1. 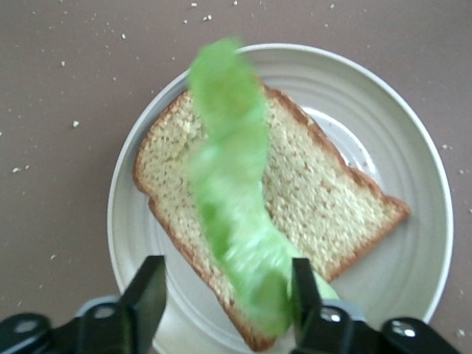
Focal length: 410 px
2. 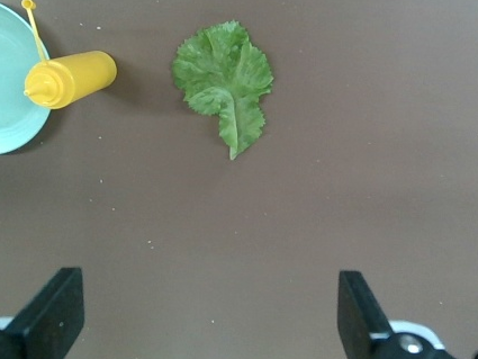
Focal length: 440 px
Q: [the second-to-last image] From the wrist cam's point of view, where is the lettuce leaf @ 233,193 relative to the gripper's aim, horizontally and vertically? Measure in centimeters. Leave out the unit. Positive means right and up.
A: [+0.0, +2.9]
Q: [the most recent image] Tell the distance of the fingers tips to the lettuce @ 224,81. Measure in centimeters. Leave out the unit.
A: 39.5
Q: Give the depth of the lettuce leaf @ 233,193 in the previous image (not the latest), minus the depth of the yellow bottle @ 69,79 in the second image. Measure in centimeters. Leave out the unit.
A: -23.2
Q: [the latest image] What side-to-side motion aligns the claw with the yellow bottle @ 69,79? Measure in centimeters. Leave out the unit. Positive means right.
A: -15.4
